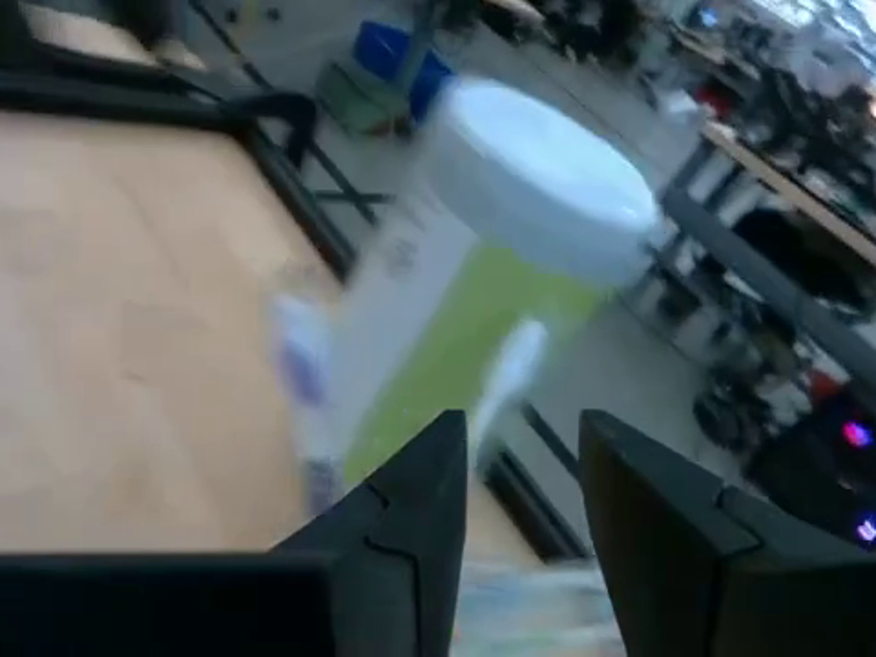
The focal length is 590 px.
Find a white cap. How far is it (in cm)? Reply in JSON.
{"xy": [524, 174], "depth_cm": 21.3}
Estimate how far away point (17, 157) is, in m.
0.392
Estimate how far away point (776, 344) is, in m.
2.550
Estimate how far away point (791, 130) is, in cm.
228.9
